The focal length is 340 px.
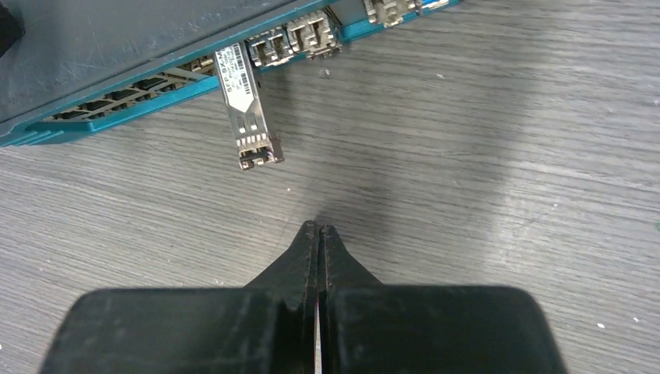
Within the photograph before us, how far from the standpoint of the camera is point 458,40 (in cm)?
12.4

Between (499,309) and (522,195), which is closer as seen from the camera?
(499,309)

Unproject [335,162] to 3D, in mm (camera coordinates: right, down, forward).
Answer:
(4, -12, 144)

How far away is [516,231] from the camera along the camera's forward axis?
0.13 m

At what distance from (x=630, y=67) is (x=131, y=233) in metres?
0.23

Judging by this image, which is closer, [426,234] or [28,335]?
[426,234]

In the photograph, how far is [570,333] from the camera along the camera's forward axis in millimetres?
134

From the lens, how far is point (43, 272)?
0.20 meters

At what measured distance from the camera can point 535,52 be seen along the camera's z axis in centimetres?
11.9

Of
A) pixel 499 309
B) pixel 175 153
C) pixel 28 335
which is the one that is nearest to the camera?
pixel 499 309

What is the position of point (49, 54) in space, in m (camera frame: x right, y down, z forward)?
(-0.097, -0.048, 0.117)

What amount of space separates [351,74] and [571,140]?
8.5cm

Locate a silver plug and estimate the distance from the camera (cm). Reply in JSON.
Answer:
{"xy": [244, 109], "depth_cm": 11.5}

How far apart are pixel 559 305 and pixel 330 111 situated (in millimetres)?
121

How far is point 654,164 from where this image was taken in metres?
0.12

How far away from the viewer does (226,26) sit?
3.96 inches

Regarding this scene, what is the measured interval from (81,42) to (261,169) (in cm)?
7.8

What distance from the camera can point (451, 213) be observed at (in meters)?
0.14
